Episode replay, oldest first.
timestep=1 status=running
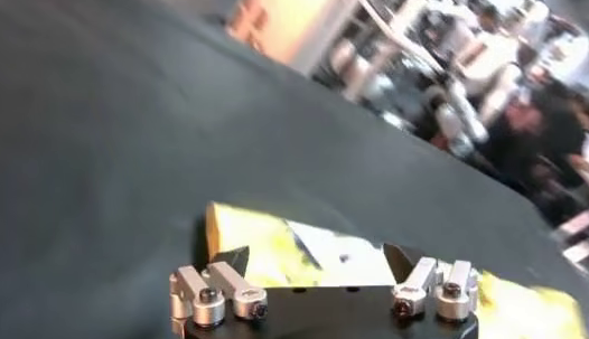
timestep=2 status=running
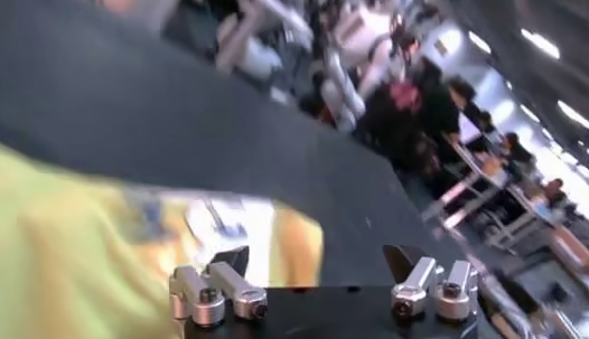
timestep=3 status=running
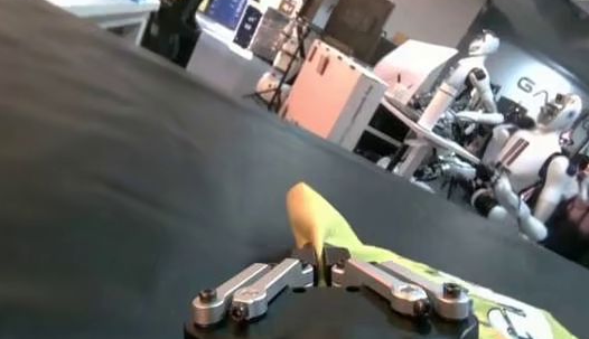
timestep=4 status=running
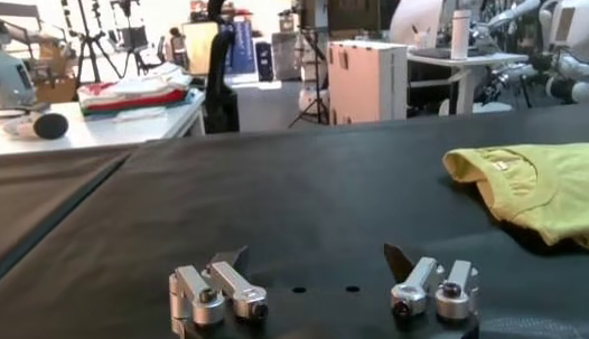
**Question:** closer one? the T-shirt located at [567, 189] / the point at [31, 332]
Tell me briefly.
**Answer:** The point at [31, 332] is closer to the camera.

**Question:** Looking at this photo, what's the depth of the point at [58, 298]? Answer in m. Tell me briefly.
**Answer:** Maybe 0.314m.

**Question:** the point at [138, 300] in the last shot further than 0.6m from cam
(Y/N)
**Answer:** N

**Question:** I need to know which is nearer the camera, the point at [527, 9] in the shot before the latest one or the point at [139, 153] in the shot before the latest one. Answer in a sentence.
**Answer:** It looks like the point at [139, 153] in the shot before the latest one is nearer.

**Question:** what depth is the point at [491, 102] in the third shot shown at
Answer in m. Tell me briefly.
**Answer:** Around 2.703m.

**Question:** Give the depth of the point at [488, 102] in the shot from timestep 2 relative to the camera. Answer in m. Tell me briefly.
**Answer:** 4.327m, roughly.

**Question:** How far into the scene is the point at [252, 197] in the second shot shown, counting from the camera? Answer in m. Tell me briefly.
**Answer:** 0.423m.

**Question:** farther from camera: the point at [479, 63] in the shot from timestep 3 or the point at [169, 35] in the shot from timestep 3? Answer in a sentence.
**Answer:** The point at [479, 63] in the shot from timestep 3 lies farther out.

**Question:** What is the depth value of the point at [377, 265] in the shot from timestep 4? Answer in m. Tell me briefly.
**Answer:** Around 0.327m.

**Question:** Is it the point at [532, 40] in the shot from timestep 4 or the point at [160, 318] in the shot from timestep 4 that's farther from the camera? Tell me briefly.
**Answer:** It's the point at [532, 40] in the shot from timestep 4.

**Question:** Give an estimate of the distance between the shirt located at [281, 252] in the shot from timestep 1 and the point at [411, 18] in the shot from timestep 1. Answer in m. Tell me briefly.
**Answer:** I get 1.382m.

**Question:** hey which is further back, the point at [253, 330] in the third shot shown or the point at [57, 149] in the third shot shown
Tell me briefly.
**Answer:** the point at [57, 149] in the third shot shown

